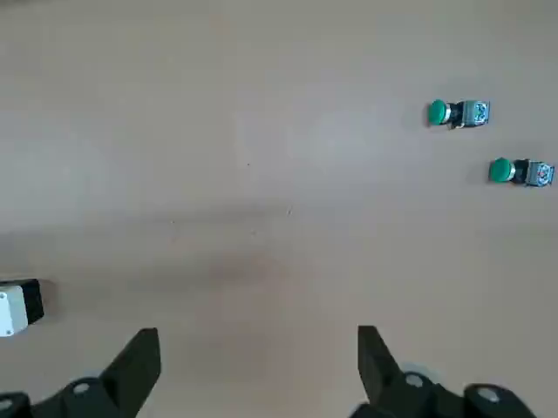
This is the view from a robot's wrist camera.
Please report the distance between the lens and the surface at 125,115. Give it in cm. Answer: 54.0 cm.
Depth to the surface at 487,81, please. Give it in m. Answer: It's about 0.518 m away.
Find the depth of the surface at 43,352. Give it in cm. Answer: About 59.0 cm.
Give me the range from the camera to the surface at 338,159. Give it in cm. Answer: 53.8 cm or so.
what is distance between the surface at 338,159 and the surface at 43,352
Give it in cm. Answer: Roughly 61.1 cm.
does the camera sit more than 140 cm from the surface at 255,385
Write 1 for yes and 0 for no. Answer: 0
